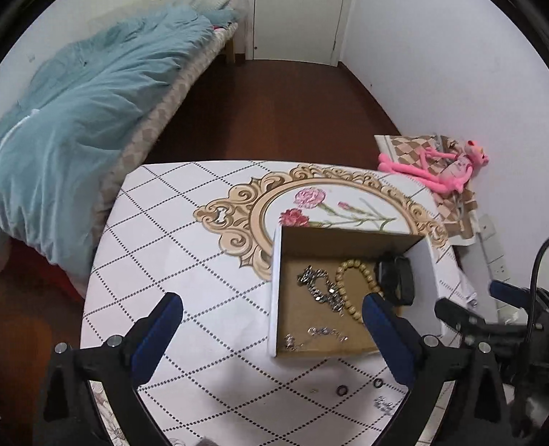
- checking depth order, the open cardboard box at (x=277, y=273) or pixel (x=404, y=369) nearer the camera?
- Pixel (x=404, y=369)
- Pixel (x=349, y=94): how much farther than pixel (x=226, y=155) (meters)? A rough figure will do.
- 0.49 meters
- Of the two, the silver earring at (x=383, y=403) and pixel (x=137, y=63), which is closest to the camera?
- The silver earring at (x=383, y=403)
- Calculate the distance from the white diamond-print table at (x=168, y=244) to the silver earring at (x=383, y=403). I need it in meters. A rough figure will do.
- 0.34 meters
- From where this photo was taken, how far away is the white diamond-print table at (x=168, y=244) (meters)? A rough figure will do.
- 0.26 meters
